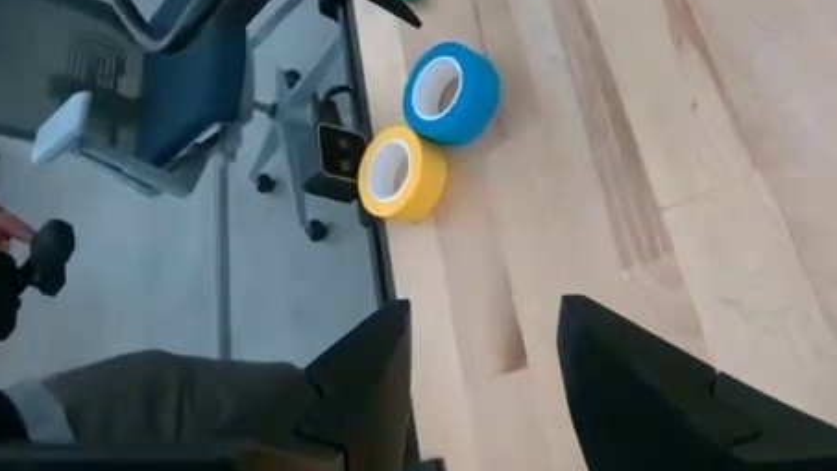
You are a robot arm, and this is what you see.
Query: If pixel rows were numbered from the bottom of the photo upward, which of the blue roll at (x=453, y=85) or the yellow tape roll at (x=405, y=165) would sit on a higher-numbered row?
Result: The blue roll
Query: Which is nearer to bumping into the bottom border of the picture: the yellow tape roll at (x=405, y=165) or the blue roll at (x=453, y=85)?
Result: The yellow tape roll
